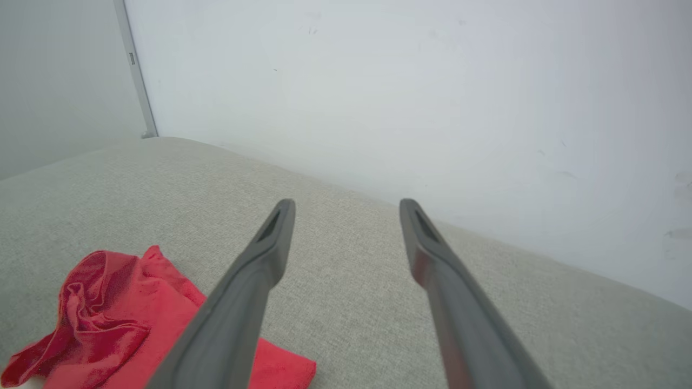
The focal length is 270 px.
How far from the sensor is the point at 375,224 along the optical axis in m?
0.391

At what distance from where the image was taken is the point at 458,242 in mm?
376

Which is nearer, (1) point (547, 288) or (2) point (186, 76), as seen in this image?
(1) point (547, 288)

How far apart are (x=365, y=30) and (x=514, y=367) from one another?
59.8 cm

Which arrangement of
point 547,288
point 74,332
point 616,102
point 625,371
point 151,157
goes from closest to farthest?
1. point 74,332
2. point 625,371
3. point 547,288
4. point 616,102
5. point 151,157

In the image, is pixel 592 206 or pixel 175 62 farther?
pixel 175 62

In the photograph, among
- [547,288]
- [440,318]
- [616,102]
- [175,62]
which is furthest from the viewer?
[175,62]

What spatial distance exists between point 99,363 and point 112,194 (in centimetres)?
30.8

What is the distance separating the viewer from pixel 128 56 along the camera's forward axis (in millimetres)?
861

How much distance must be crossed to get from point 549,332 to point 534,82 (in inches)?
15.53

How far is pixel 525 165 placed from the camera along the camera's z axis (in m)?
0.497

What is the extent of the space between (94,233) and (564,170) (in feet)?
2.420

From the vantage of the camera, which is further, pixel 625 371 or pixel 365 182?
pixel 365 182

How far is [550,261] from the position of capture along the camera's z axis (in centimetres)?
36.9

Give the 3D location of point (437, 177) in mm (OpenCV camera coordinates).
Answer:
(206, -33, 584)

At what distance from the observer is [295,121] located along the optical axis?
0.697 m

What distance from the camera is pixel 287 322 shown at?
24.0 centimetres

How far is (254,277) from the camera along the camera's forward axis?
0.244 feet

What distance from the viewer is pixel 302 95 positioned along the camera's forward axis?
25.78 inches

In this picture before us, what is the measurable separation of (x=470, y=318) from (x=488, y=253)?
348mm

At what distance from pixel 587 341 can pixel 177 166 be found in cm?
64.7

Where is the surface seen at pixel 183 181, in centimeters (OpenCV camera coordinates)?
(-27.7, -1.9, 44.9)

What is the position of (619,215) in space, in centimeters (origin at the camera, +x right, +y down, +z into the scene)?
(49.9, 4.2, 45.6)
